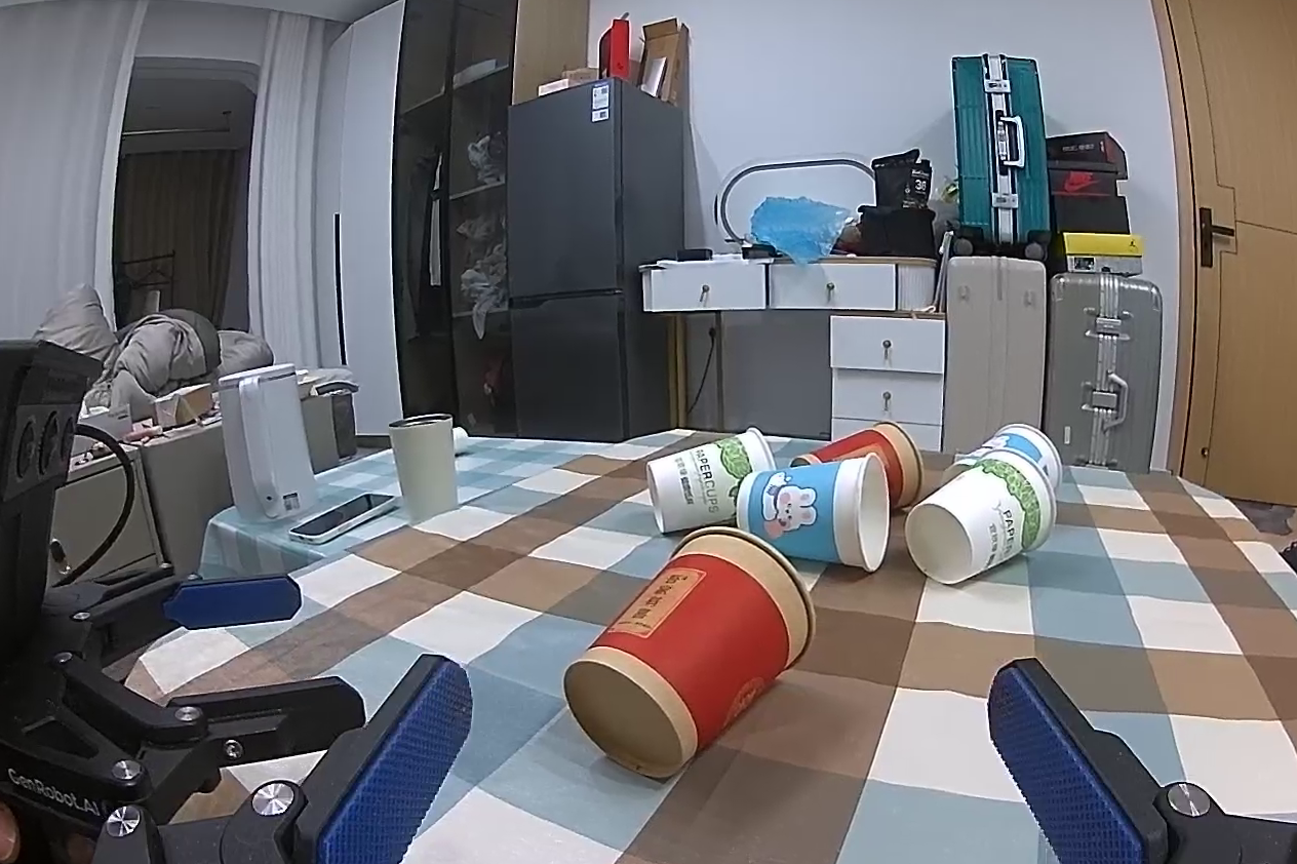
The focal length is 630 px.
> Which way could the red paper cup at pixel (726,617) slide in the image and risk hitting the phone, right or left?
left
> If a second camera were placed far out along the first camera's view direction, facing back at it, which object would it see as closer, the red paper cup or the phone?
the phone
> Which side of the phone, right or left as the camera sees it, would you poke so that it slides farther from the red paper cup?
right
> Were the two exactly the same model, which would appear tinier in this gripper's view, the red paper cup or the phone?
the phone
